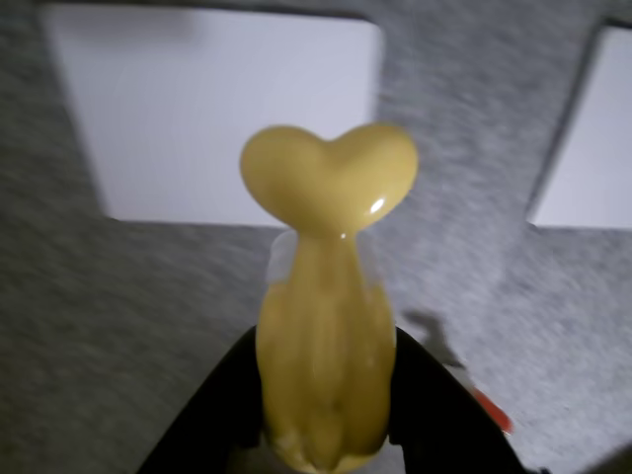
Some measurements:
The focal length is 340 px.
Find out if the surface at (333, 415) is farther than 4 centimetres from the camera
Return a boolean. true
